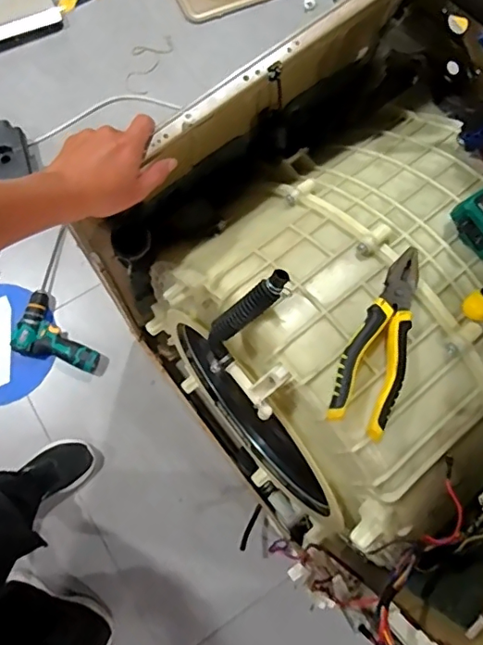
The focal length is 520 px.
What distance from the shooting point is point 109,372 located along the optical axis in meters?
1.23

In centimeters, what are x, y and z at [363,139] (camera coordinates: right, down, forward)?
(16.1, -24.3, 68.3)

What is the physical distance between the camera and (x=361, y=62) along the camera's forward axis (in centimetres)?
71.9

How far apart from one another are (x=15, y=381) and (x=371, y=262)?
960 millimetres

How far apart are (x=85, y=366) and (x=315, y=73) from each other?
0.83 meters

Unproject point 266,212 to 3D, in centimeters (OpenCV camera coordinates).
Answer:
(3.0, -13.4, 62.6)

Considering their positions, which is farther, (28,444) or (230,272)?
(28,444)

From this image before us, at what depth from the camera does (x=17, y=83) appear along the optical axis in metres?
1.37

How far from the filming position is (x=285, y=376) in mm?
529

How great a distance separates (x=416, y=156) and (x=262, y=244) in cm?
22.6

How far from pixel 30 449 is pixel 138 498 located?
0.896ft

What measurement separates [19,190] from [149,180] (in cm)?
14.5

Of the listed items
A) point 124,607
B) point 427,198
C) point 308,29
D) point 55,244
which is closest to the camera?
point 308,29

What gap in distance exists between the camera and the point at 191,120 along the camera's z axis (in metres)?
0.50

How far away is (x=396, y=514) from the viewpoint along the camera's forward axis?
0.55 metres

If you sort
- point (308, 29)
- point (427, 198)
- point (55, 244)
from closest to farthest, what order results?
point (308, 29) → point (427, 198) → point (55, 244)

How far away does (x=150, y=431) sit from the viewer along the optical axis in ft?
3.97

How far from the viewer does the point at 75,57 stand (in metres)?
1.37

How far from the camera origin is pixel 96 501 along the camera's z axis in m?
1.17

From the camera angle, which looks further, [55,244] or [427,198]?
[55,244]

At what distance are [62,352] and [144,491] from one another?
367mm

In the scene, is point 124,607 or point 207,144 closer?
point 207,144

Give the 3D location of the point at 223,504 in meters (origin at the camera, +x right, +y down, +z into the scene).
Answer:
(-0.042, 0.405, 1.200)
